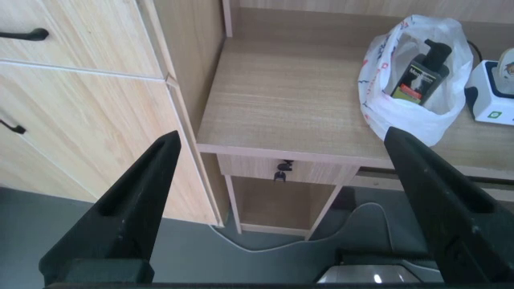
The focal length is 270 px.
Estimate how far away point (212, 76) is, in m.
0.597
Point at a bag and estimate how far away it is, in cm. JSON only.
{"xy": [426, 120], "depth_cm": 40.2}
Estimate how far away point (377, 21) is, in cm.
68.1
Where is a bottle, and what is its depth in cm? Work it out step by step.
Pixel: (426, 73)
Edges: (410, 64), (439, 84)
Span in the image = √((439 − 410)² + (84 − 64)²) = 35 px
True span ≈ 5.8 cm
Distance = focal length × true span / span in the image = 270 × 5.8 / 35 = 44.7 cm
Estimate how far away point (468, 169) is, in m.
0.451
